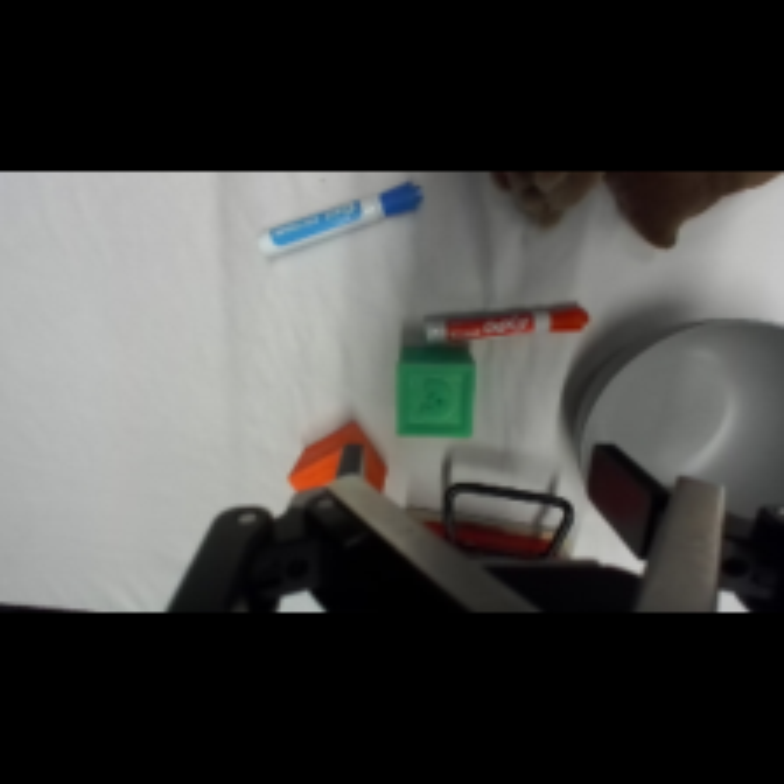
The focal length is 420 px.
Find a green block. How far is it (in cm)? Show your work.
Location: (435, 386)
Edge pixels: (400, 392), (474, 392)
Size in the image = 474 - 400 = 74 px
Actual size: about 5.4 cm
Depth = focal length * actual size / size in the image = 420 * 5.4 / 74 = 30.6 cm
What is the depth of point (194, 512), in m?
0.41
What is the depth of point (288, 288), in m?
0.34
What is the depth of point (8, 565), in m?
0.45
